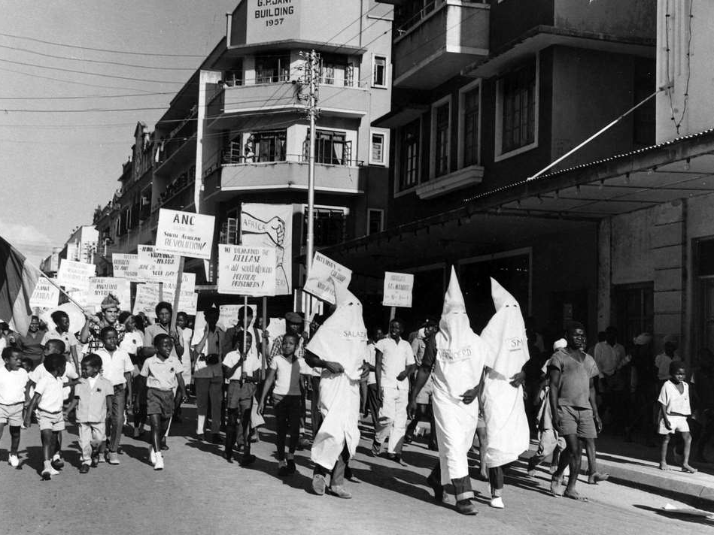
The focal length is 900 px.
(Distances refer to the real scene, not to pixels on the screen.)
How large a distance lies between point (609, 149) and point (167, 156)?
1424 inches

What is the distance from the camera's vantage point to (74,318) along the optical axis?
19289 millimetres

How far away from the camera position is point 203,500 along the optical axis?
834 cm

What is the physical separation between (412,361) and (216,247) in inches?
1133

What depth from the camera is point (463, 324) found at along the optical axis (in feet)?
28.8

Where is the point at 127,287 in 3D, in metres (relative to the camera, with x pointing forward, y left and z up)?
(21.68, 5.51, -0.48)

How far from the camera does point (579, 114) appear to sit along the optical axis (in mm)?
17948

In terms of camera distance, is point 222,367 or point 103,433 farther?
point 222,367

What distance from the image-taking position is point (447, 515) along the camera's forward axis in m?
8.05

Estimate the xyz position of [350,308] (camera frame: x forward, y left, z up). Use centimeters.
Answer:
(946, 7, -43)

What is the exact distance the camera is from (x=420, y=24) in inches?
862

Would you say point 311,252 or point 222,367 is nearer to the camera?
point 222,367

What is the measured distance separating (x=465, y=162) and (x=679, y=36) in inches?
306

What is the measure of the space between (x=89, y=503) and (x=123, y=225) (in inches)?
2274

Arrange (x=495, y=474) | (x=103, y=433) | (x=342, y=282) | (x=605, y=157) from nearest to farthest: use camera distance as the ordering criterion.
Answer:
(x=495, y=474)
(x=103, y=433)
(x=342, y=282)
(x=605, y=157)

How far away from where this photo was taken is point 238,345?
12479 millimetres

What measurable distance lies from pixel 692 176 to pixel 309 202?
1732 cm

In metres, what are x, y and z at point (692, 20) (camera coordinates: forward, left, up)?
(14.23, -5.29, 3.90)

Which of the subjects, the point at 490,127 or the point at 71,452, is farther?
the point at 490,127

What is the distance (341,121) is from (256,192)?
181 inches

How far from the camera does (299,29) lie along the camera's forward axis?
117 ft

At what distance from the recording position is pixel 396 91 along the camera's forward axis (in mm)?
24592

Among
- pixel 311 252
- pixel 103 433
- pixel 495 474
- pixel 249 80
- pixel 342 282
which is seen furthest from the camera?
pixel 249 80
